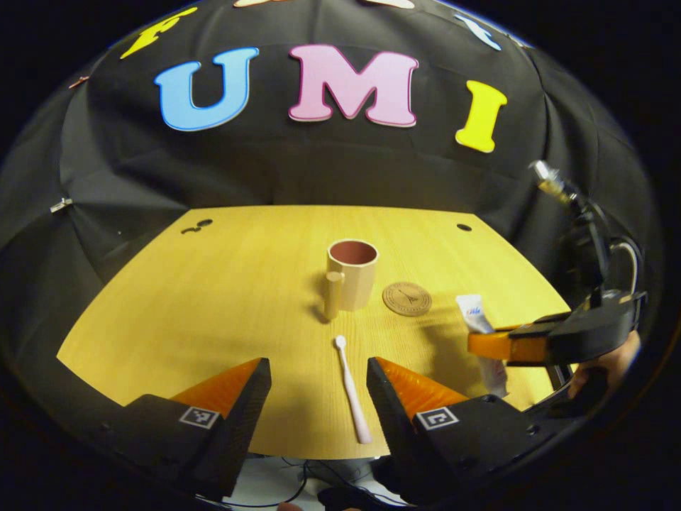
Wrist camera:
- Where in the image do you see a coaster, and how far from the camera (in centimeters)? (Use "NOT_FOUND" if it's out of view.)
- (407, 297), 39 cm
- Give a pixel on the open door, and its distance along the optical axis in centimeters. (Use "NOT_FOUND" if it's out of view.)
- NOT_FOUND
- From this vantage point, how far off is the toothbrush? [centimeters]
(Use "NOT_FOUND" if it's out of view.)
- 23 cm
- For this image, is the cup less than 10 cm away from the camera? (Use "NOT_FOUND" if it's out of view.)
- no
